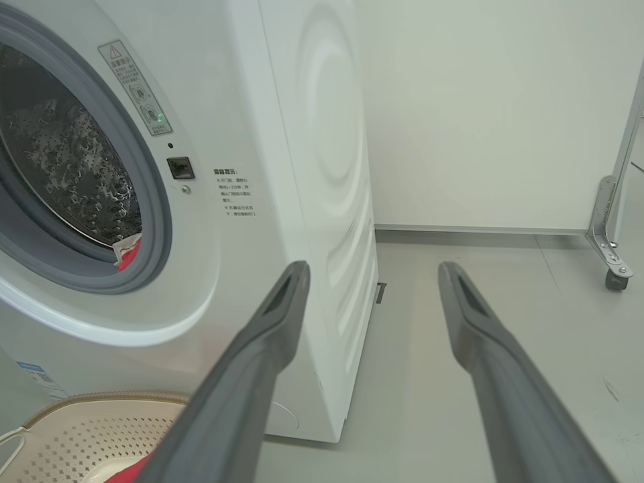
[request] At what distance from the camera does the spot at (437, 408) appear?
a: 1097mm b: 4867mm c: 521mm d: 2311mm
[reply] c
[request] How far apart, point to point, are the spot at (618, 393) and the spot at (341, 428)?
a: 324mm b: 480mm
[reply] b
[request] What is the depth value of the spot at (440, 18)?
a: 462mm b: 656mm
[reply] b
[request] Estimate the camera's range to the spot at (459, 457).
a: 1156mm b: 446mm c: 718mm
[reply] b
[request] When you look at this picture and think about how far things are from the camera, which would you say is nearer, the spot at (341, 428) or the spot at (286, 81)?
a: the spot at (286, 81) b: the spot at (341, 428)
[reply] a
